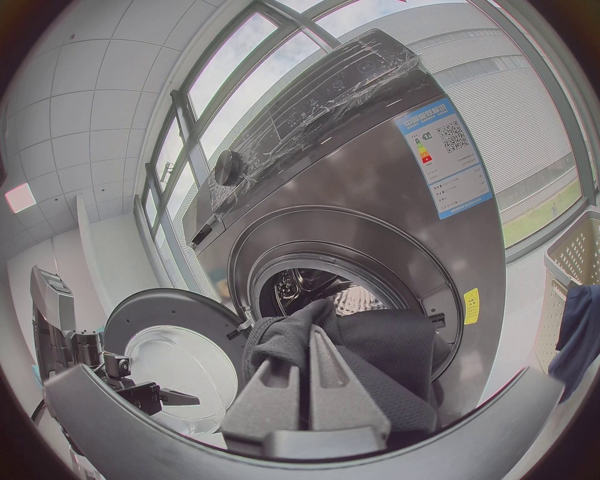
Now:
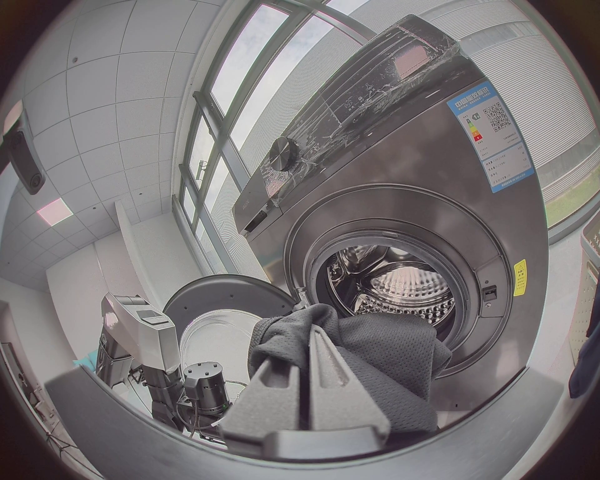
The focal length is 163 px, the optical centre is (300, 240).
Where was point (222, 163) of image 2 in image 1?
[188, 168]
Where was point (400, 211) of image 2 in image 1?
[338, 235]
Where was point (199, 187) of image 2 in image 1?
[162, 189]
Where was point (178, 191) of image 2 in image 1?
[141, 191]
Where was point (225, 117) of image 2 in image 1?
[197, 120]
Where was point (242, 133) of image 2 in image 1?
[214, 140]
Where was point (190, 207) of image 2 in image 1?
[151, 210]
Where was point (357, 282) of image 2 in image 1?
[311, 299]
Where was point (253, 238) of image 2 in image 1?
[200, 251]
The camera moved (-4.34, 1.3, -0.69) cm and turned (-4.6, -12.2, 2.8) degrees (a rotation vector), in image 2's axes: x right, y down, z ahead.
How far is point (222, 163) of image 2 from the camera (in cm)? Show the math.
In image 1: (188, 168)
Lens distortion: too large to triangulate
Depth ≈ 172.0 cm
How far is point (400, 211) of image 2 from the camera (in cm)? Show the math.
In image 1: (338, 235)
Lens distortion: too large to triangulate
Depth ≈ 19.2 cm
